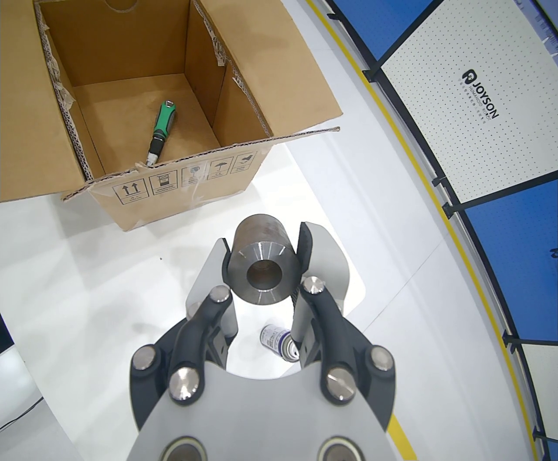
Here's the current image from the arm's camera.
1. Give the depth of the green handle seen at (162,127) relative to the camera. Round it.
39 centimeters
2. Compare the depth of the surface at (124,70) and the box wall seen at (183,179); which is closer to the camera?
the box wall seen at (183,179)
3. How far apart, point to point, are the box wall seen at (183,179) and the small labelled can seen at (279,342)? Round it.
27 centimeters
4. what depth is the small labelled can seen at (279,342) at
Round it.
32 centimeters
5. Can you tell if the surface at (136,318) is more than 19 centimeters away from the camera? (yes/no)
yes
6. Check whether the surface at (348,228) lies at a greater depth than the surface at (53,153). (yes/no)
yes
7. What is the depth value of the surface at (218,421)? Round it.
5 centimeters
